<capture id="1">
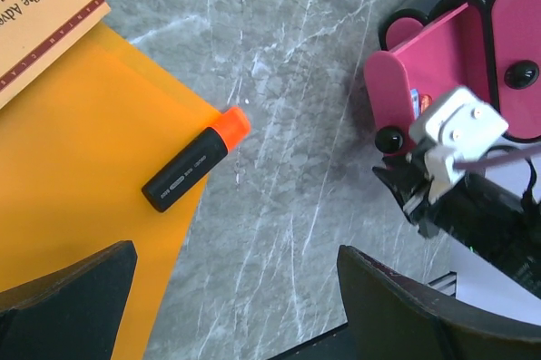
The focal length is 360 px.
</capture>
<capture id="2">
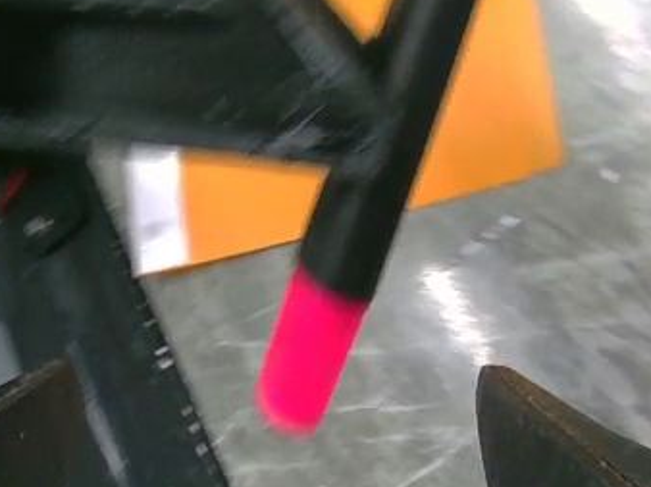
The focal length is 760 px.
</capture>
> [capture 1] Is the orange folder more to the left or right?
left
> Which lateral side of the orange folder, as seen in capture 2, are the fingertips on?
left
